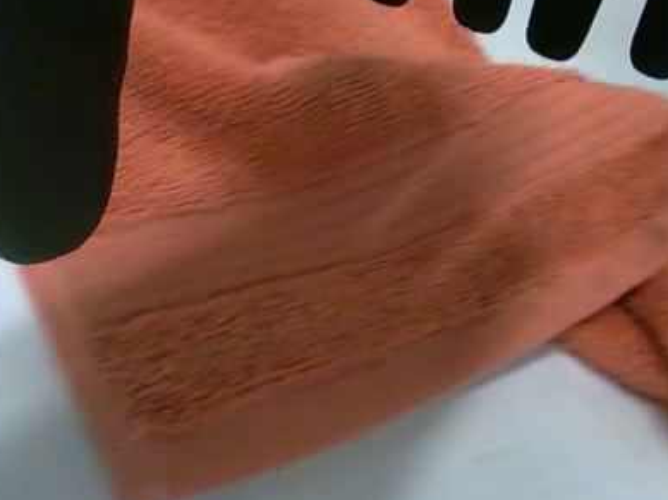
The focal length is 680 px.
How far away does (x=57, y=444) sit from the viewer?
14.3 centimetres

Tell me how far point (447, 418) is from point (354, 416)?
1.12 inches

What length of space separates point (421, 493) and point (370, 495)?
1.4cm

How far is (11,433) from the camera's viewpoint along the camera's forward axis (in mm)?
141

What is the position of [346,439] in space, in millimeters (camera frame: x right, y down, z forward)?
(3, 46, 167)

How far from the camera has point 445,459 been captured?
17.5 cm

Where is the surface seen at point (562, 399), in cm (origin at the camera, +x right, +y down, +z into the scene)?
(7.0, 4.6, 20.5)

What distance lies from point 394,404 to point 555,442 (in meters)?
0.053

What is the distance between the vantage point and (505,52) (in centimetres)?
36.1

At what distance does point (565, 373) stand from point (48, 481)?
149mm

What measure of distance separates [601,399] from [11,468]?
16.5 centimetres

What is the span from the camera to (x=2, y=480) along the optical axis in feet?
0.445

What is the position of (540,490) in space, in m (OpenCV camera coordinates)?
(0.055, 0.064, 0.180)

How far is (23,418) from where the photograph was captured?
14.4cm

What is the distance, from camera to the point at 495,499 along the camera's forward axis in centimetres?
17.3

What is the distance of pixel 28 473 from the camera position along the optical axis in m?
0.138

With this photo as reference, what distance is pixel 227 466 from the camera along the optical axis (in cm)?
15.3
